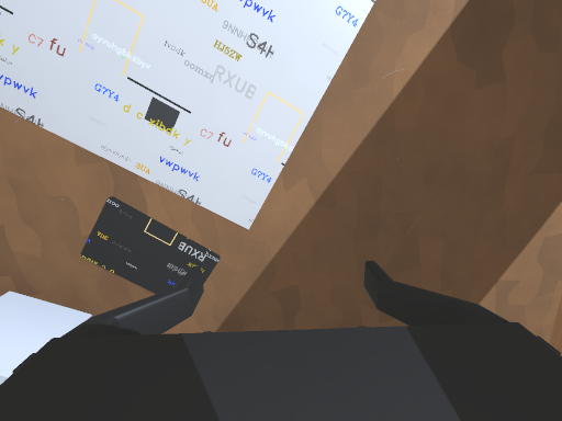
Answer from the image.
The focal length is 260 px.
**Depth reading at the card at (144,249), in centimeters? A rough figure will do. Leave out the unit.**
18

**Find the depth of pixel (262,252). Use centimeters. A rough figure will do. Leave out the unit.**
19

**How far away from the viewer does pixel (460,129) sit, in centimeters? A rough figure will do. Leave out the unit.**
17

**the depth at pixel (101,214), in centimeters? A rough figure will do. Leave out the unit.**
18

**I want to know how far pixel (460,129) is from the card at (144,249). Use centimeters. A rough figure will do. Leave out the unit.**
23

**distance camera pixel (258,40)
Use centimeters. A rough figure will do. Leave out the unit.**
15

